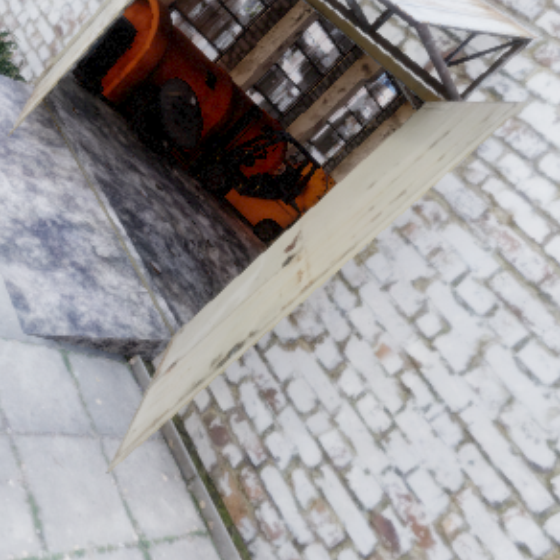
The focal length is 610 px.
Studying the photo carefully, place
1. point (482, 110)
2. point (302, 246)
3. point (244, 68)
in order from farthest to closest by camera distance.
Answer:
point (244, 68) → point (302, 246) → point (482, 110)

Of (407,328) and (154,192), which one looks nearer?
(407,328)

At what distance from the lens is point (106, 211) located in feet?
27.4

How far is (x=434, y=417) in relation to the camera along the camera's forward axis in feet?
18.9

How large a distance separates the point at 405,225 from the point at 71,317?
3.56 m

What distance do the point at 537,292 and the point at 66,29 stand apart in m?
8.40

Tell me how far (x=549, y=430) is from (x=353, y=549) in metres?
1.99

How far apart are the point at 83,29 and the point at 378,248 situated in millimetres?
6523

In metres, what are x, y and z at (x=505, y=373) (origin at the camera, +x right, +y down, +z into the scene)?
(1.90, 0.77, 5.59)

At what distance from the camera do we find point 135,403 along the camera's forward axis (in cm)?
641

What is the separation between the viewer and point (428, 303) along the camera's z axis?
19.7 feet

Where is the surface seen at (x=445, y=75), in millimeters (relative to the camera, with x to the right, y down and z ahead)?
(1525, -1936, 5793)

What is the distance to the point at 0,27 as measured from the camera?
35.4ft

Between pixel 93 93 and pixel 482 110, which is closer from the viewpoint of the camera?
pixel 482 110

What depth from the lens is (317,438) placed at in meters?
6.21

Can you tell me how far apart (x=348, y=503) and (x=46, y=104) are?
7575 mm

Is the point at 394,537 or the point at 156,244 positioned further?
the point at 156,244

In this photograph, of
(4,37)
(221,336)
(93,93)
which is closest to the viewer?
(221,336)

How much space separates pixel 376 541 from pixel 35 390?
329 cm

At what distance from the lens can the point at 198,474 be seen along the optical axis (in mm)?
6188

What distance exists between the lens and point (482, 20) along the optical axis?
571cm

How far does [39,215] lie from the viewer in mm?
7197

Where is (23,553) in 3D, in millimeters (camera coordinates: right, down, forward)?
(-1713, 1793, 4073)
